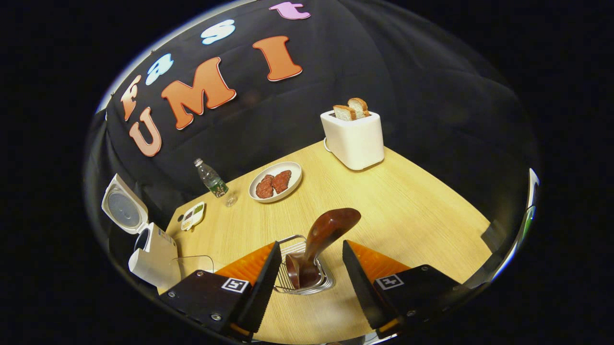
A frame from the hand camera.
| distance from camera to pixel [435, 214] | 0.220 m |
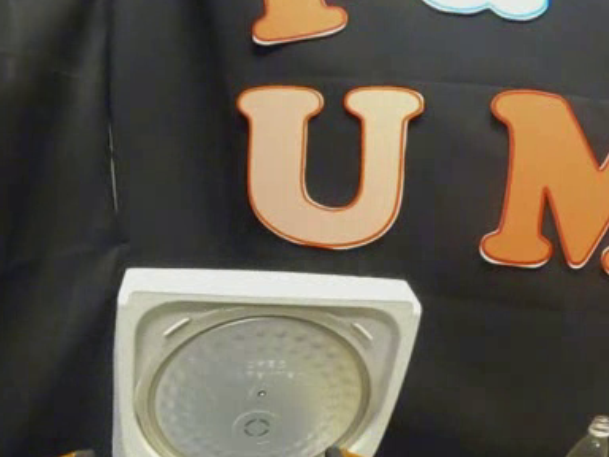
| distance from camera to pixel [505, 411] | 0.799 m |
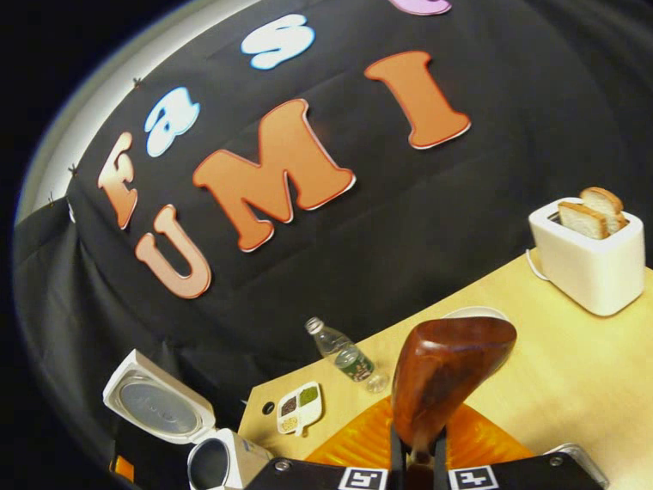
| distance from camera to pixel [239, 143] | 0.443 m |
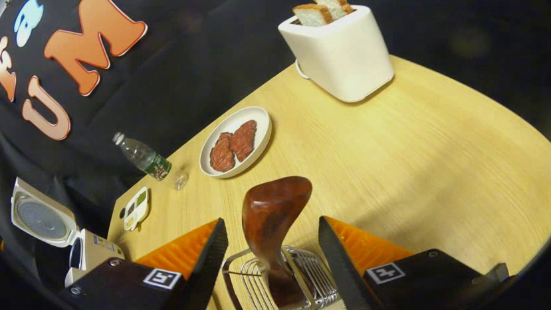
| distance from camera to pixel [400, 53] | 0.604 m |
